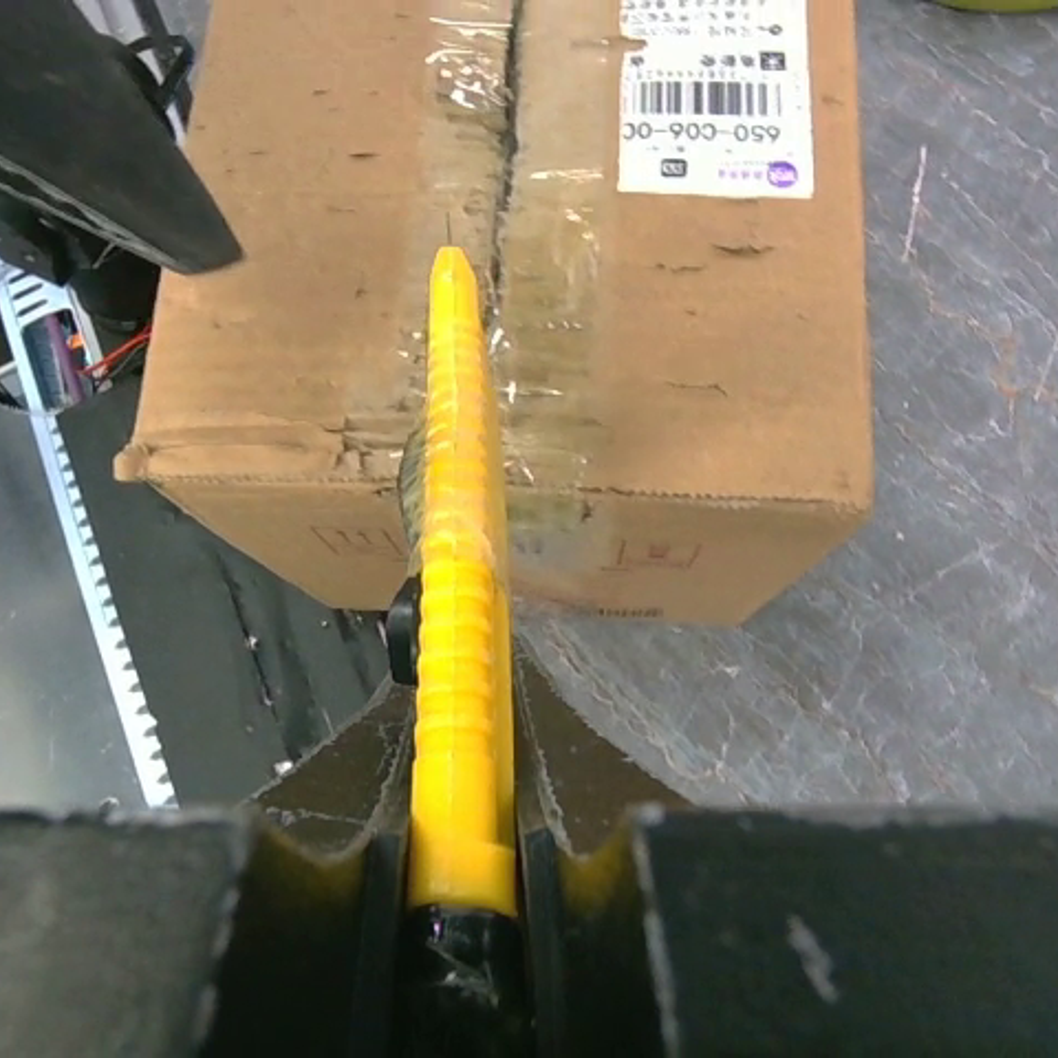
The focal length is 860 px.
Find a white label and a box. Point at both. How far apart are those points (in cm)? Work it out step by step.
White label: pixel (715, 89), depth ≈ 23.2 cm
Box: pixel (655, 210), depth ≈ 22.4 cm
Offset in the image plane ≈ 4.1 cm
Depth offset = 23.2 − 22.4 = 0.8 cm
Total distance = √(offset in the image plane² + depth offset²) = √(4.1² + 0.8²) = 4.2 cm
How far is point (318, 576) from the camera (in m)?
0.32
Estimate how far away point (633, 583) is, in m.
0.30
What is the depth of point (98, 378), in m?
0.44
